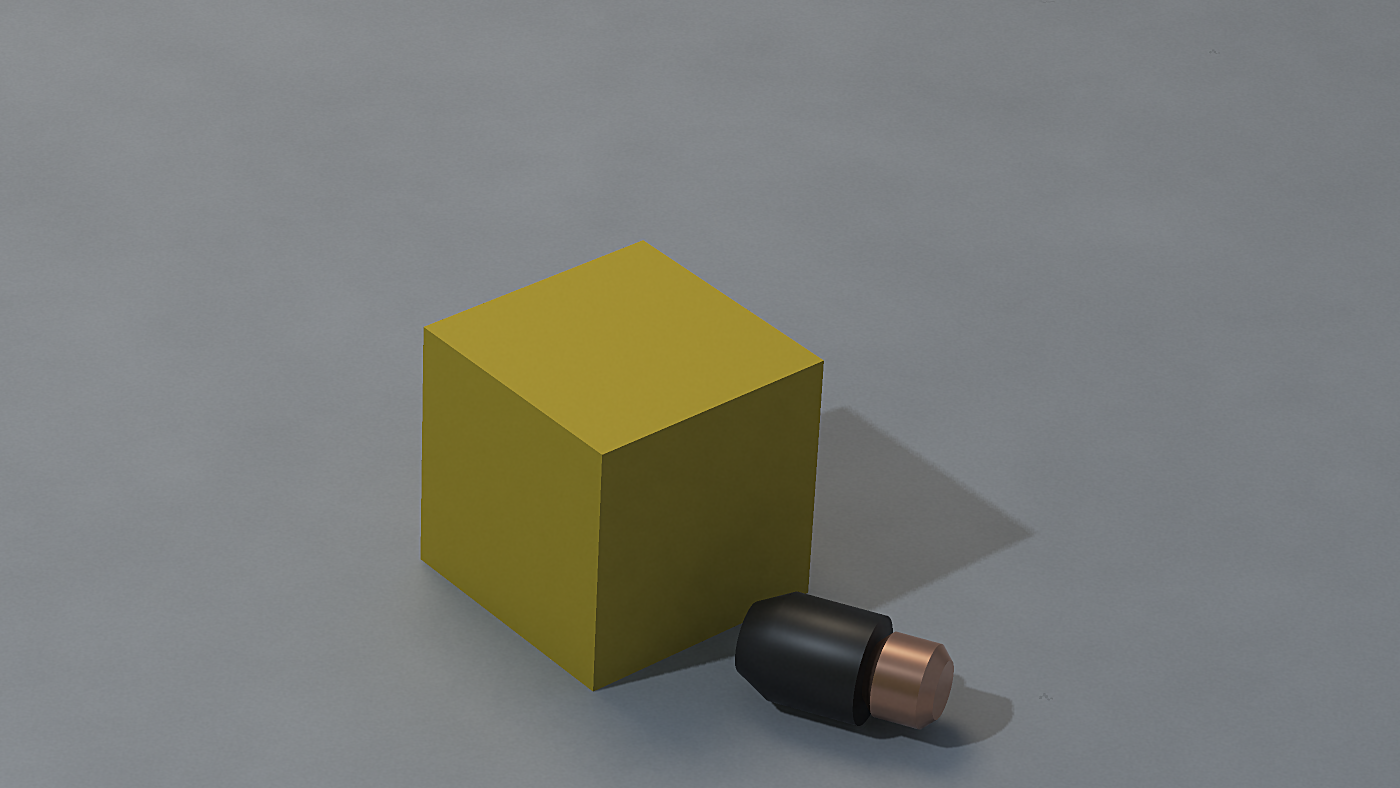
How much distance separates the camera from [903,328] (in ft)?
3.303

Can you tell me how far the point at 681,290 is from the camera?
0.913 m

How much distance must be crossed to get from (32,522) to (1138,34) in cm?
32.1

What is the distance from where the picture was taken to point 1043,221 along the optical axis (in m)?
1.046

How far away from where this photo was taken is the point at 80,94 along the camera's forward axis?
1.075 m

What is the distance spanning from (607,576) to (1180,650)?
0.379ft

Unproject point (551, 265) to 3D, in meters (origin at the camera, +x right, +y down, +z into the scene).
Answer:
(-0.032, -0.028, 1.022)

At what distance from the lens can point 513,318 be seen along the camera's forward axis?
90.2 centimetres

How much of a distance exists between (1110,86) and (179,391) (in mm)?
248

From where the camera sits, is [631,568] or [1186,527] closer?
[631,568]

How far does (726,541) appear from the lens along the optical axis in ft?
2.952

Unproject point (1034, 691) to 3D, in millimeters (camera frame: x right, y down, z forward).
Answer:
(64, 57, 900)

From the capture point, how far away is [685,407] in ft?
2.883

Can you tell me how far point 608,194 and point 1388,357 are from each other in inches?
6.92

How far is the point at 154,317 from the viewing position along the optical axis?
99.8 cm

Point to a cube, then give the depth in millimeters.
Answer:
(618, 461), 868 millimeters

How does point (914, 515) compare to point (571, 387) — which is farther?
point (914, 515)
